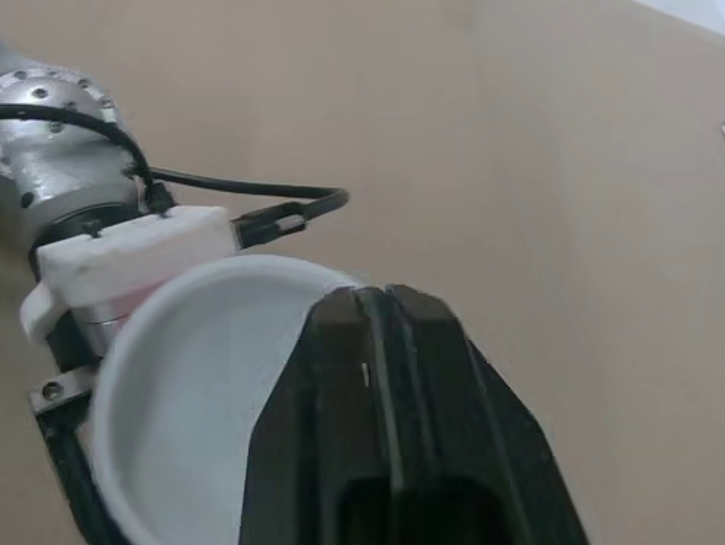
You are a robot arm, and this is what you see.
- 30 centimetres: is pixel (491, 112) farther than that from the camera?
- yep
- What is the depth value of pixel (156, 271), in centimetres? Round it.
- around 16 centimetres
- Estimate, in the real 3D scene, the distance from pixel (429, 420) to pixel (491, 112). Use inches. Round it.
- around 16 inches
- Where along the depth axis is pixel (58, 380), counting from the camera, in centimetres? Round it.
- around 18 centimetres
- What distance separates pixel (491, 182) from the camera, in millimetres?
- around 402 millimetres
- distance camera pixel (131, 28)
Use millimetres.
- around 349 millimetres
